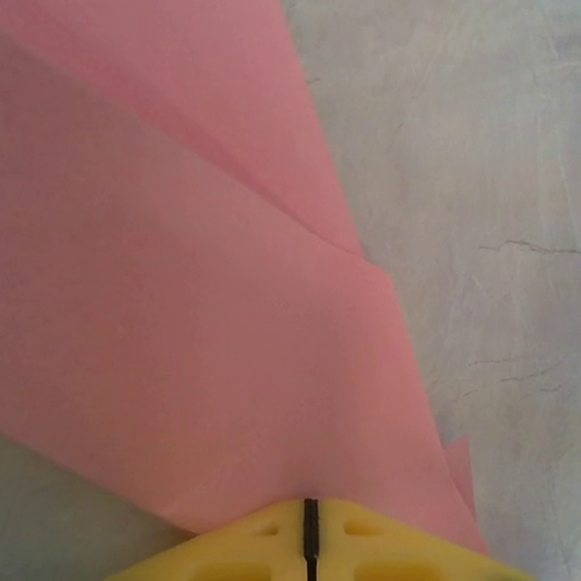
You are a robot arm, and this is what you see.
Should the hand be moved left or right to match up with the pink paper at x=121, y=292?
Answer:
left
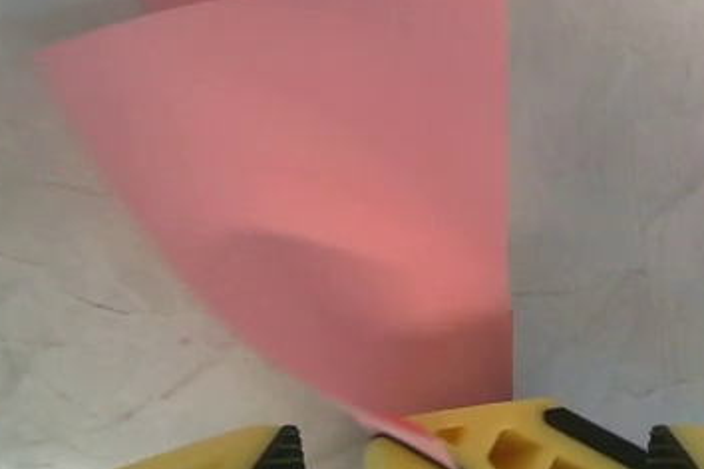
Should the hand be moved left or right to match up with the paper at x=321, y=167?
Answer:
left
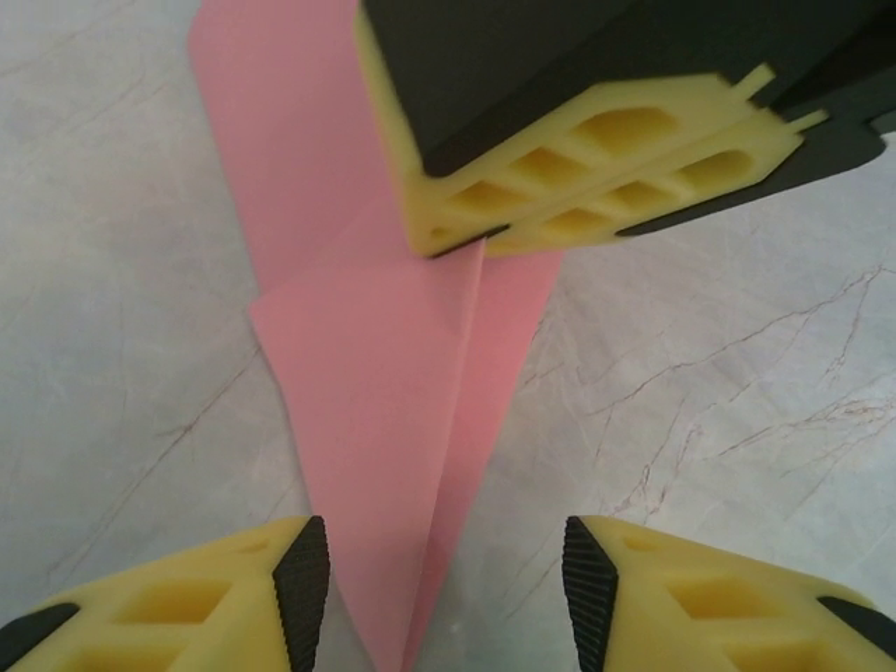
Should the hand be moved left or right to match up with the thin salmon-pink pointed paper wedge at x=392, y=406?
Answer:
left
